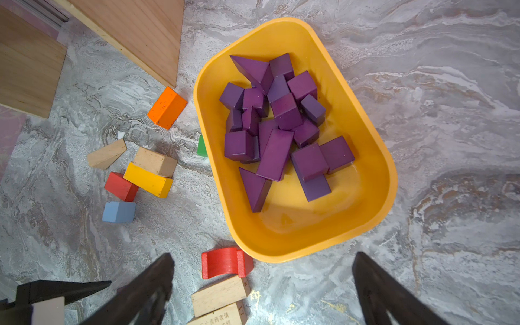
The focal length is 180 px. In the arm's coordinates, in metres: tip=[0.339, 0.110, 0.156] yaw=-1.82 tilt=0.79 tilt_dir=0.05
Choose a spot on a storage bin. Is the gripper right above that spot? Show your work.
Storage bin: pixel (309, 242)
Where the gripper would land: (291, 239)
Gap right in the picture ~ 0.022 m
Gap up in the picture ~ 0.000 m
Picture right, in the arm's axes = (cos(yaw), sin(yaw)) = (cos(-1.82), sin(-1.82)) = (-0.247, -0.969)
Picture up, in the arm's axes = (-sin(yaw), cos(yaw)) = (0.969, -0.247)
Move = gap right * picture right + gap up * picture up = 0.022 * (-0.247, -0.969) + 0.000 * (0.969, -0.247) = (-0.005, -0.021) m
Target = tip + move = (0.339, 0.110) + (-0.005, -0.021) = (0.334, 0.089) m
Length of the move = sqrt((-0.005)**2 + (-0.021)**2) = 0.022 m
Lined up (within 0.02 m)? 0.022 >= 0.02, so no
